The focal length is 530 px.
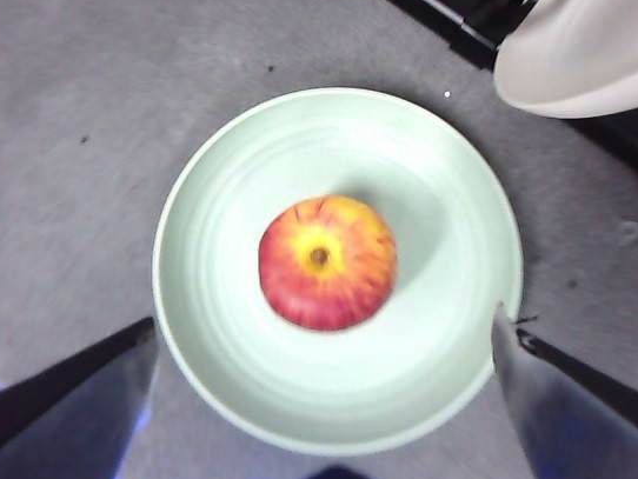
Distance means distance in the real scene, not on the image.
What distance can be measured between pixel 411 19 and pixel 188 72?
0.451ft

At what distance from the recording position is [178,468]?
12.49 inches

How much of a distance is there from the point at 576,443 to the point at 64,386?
3.58 inches

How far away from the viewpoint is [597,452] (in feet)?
0.29

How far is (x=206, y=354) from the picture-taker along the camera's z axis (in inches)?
11.93

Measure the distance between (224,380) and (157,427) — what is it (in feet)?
0.18

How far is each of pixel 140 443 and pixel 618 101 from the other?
0.987 feet

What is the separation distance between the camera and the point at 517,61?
246 millimetres

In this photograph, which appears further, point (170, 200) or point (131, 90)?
point (131, 90)

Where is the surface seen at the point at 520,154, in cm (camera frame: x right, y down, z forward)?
(11.8, -5.0, 30.7)

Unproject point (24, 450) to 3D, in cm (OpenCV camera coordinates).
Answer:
(-4.3, 3.1, 8.0)

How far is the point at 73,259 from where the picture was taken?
0.33 meters

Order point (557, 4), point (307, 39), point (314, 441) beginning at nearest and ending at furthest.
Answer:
1. point (557, 4)
2. point (314, 441)
3. point (307, 39)

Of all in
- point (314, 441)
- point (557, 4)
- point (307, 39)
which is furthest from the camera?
point (307, 39)

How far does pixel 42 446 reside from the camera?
8.4 cm

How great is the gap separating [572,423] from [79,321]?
0.30 metres

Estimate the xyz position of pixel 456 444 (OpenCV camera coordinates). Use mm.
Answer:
(79, 117, 306)

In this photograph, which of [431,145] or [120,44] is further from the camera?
[120,44]

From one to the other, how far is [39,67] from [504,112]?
28.3cm

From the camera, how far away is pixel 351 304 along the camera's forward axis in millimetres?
243

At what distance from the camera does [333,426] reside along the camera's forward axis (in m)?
0.30

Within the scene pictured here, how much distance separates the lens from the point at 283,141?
0.31 m
